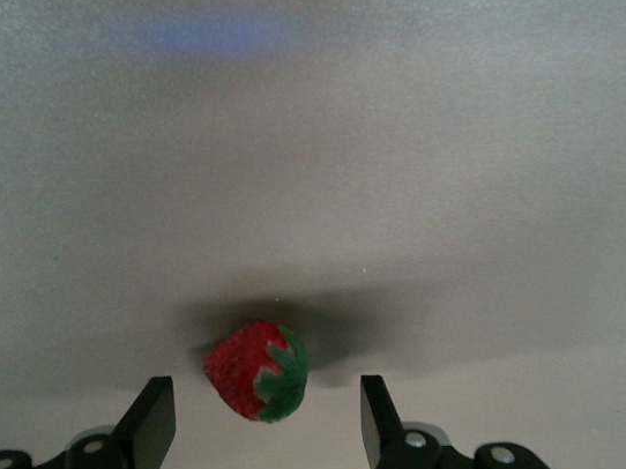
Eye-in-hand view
Input: Can I get the width of the small red green-topped strawberry?
Output: 31 mm
Input: Can you tell how far the small red green-topped strawberry is from the camera?
Output: 142 mm
